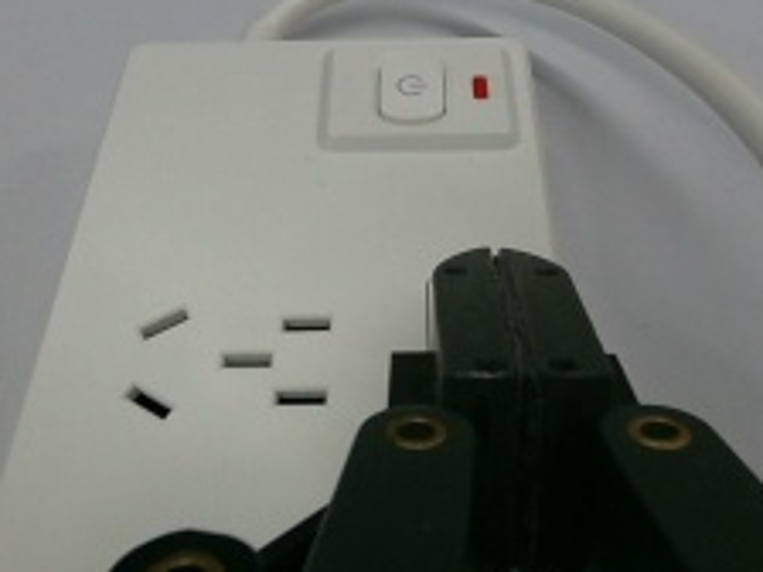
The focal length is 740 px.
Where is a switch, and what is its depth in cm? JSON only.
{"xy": [410, 73], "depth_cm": 14.9}
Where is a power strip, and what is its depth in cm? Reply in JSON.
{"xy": [315, 165], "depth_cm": 13.8}
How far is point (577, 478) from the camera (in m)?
0.077
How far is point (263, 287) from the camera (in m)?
0.124
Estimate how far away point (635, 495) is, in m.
0.063
